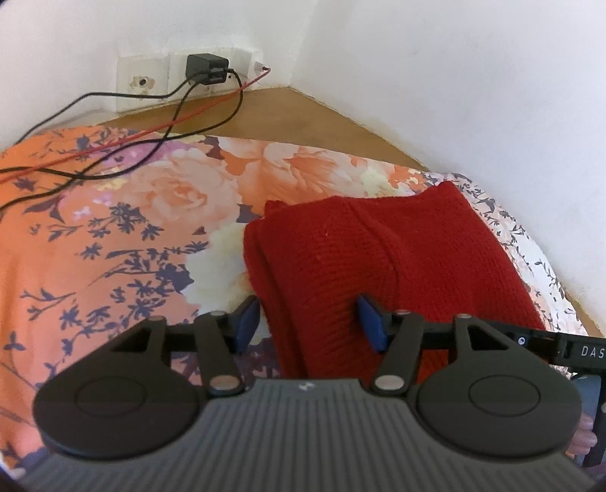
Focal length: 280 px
<question>Depth reading at the spot at (253, 435)? Reply in plain English.</question>
<answer>It's roughly 43 mm from the lens.</answer>
<question>Compute the depth of the floral bedsheet @ (114, 227) in camera coordinates. Reply in plain English.</question>
<answer>It's 211 mm away.</answer>
<question>between the spot at (428, 148) and the spot at (522, 276) which is further from camera
Reply in plain English.</question>
<answer>The spot at (428, 148) is further.</answer>
<question>Determine whether the spot at (344, 226) is positioned farther from the camera than the spot at (123, 38).</question>
<answer>No</answer>
<question>Estimate the distance between the camera and the spot at (114, 113). Reply in plain English.</question>
<answer>Roughly 327 mm from the viewpoint.</answer>
<question>The spot at (394, 66) — depth? Reply in plain English.</question>
<answer>476 mm.</answer>
<question>What's the straight distance from the floral bedsheet @ (114, 227) over to the spot at (253, 435)? Reply in plain English.</question>
<answer>Just about 239 mm.</answer>
<question>Please give distance of the spot at (394, 66) from the spot at (428, 148). Reply in plain English.</question>
<answer>About 184 mm, straight-line.</answer>
